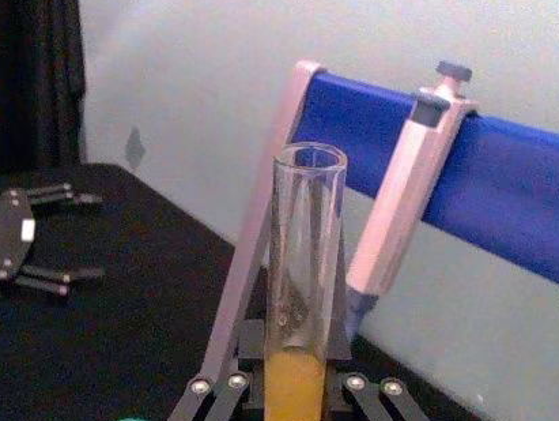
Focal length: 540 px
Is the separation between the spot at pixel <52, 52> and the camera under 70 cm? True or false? False.
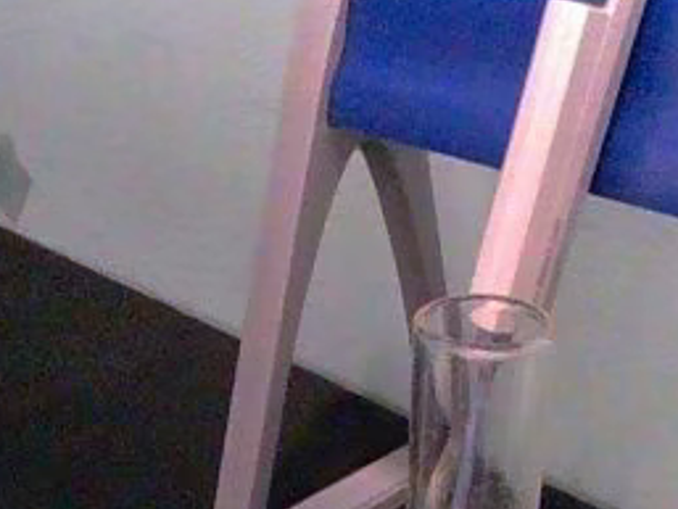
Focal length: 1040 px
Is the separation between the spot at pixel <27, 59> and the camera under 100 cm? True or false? True.
